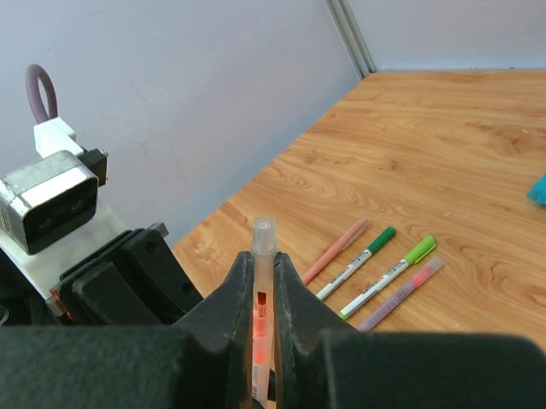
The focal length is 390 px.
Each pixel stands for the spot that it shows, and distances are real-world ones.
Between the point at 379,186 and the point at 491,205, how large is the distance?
161 mm

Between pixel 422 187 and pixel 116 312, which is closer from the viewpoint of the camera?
pixel 116 312

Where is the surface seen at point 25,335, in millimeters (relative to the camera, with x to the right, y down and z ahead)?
(-22, 12, 33)

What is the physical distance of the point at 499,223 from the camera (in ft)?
1.36

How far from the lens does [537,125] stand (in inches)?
19.35

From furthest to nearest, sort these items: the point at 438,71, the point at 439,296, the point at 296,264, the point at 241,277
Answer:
the point at 438,71 > the point at 296,264 > the point at 439,296 > the point at 241,277

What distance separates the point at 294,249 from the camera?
0.56 meters

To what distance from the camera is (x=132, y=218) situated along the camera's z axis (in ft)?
2.50

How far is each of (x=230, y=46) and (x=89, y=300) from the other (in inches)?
26.67

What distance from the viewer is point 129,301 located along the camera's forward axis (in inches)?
7.79

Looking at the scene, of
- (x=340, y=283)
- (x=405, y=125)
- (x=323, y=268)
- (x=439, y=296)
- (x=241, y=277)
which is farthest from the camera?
(x=405, y=125)

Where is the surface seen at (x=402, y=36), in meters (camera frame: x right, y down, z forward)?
(0.255, -0.334, 0.764)

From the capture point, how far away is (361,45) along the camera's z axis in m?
0.87

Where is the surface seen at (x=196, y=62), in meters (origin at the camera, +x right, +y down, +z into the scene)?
(-0.147, -0.272, 0.738)

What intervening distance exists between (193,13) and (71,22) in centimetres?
20.9

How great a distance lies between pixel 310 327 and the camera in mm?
78

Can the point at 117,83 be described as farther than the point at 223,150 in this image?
No

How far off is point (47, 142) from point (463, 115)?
0.57 m

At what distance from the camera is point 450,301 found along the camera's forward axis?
0.38 metres

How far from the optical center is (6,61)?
0.60m

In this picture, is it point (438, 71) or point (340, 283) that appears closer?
point (340, 283)

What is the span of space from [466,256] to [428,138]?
0.24 metres

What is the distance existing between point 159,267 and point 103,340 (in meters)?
0.19
